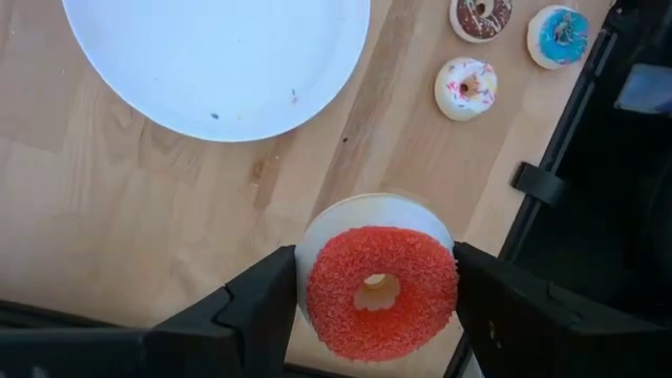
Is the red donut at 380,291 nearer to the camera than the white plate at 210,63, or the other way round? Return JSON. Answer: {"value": "red donut"}
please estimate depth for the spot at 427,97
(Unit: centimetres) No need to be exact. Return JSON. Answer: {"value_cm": 29}
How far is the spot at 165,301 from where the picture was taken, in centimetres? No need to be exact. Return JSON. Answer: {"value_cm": 28}
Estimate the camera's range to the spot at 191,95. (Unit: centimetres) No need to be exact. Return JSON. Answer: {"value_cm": 24}
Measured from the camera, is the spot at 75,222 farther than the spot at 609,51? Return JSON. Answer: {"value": false}
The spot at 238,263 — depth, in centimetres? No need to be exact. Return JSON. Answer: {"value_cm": 28}
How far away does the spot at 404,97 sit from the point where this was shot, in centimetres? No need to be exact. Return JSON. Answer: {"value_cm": 28}
